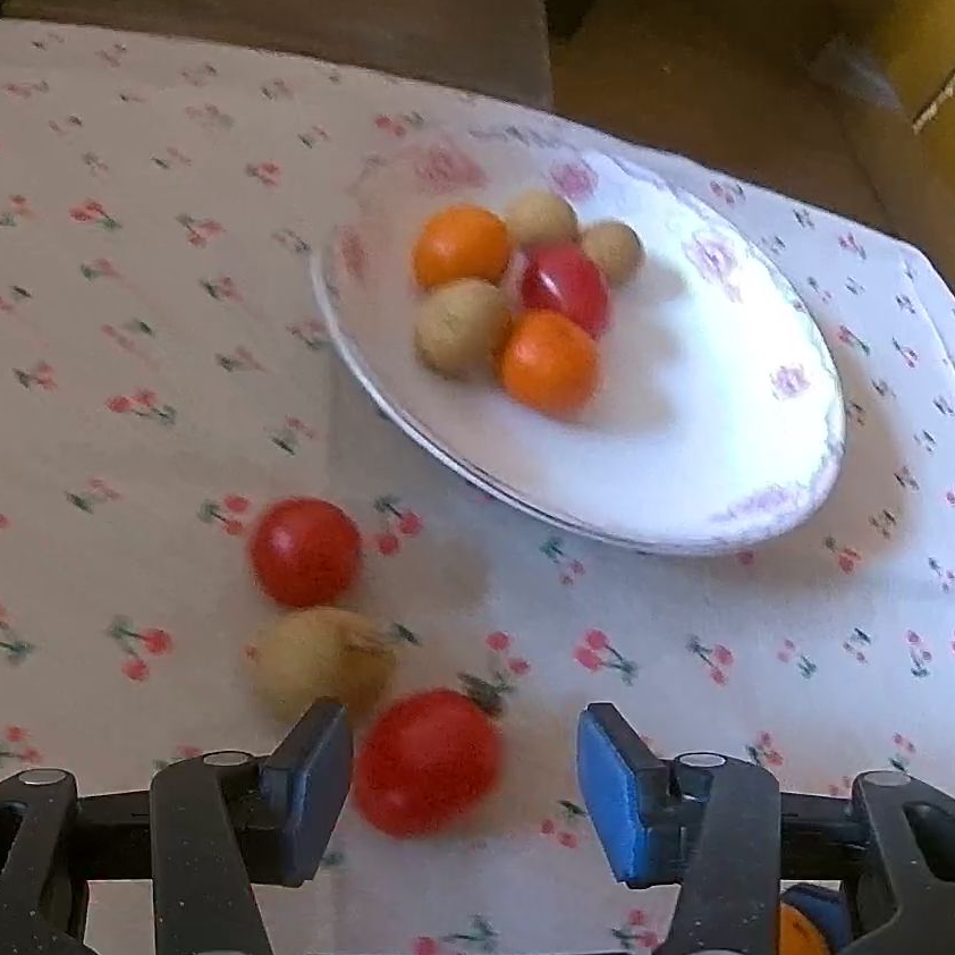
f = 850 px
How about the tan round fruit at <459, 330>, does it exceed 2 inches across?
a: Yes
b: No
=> b
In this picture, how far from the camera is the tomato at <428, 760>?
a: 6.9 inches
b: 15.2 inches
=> a
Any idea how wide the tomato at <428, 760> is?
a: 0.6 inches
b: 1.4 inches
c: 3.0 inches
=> b
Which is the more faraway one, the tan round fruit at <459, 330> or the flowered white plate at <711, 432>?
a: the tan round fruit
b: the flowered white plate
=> b
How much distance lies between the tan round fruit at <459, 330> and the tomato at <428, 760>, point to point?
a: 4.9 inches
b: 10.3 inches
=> a
